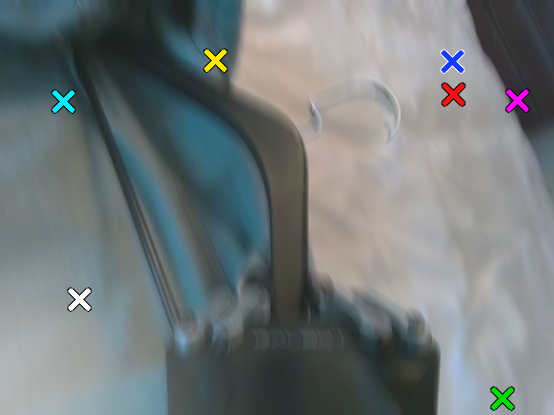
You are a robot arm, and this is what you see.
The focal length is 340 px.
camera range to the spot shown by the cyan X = 28.2 centimeters
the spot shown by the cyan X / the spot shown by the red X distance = 87.4 centimeters
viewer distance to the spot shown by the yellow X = 31.5 centimeters
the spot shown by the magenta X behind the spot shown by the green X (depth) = 187.7 centimeters
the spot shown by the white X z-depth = 25.3 centimeters
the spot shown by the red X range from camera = 85.1 centimeters
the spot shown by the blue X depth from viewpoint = 96.6 centimeters
